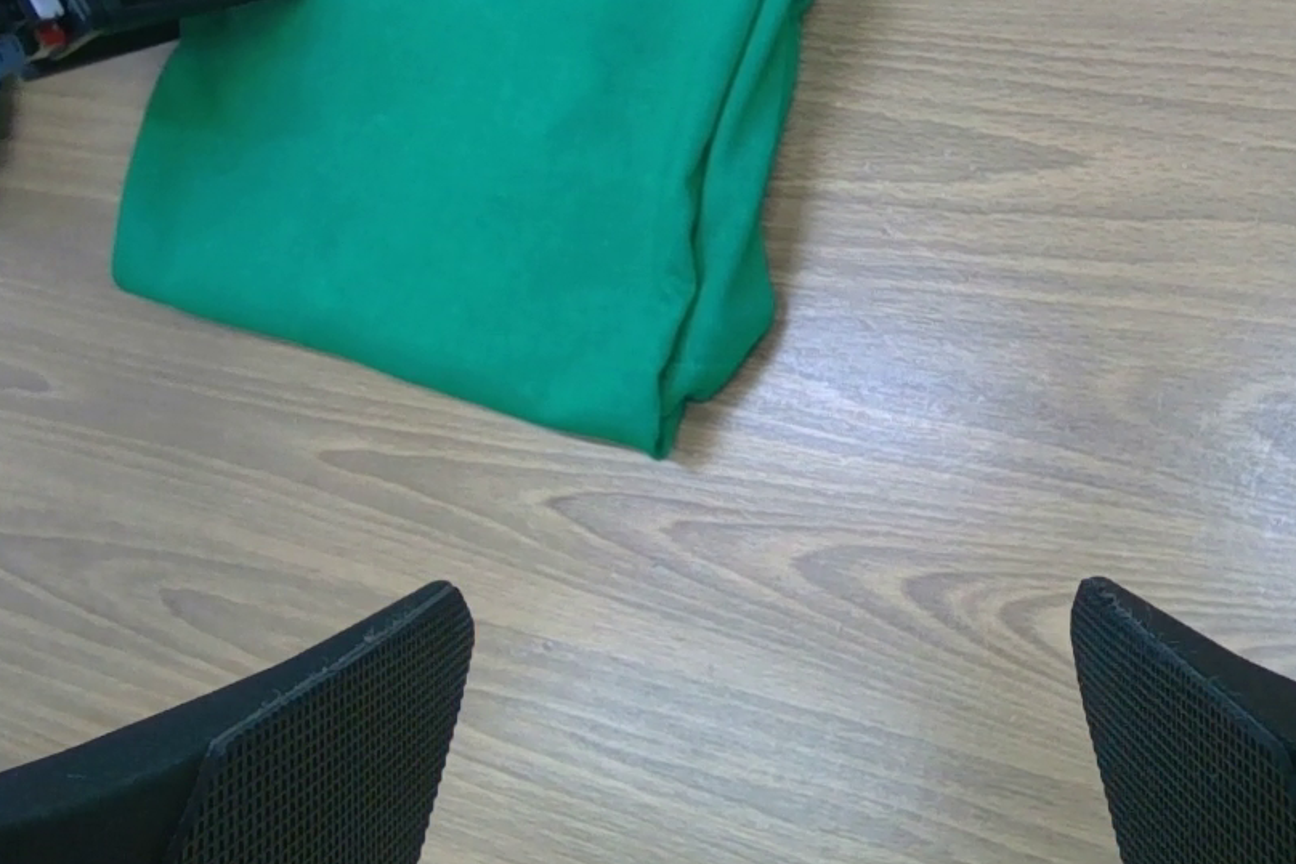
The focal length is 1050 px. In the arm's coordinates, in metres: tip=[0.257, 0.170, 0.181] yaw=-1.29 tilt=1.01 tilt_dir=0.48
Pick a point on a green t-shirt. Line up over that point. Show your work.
Green t-shirt: pixel (473, 149)
Spot straight below the gripper: (967, 596)
Offset right in the picture ≈ -0.153 m
Offset up in the picture ≈ 0.148 m
Picture right, in the arm's axes = (cos(yaw), sin(yaw)) = (cos(-1.29), sin(-1.29)) = (0.277, -0.961)
Picture up, in the arm's axes = (-sin(yaw), cos(yaw)) = (0.961, 0.277)
Move = offset right × picture right + offset up × picture up = -0.153 × (0.277, -0.961) + 0.148 × (0.961, 0.277) = (0.100, 0.188) m
Goal = tip + move = (0.257, 0.170) + (0.100, 0.188) = (0.357, 0.358) m
Distance to move = √(0.100² + 0.188²) = 0.213 m
Lined up before the move (within 0.02 m)? 0.213 ≥ 0.02, so no
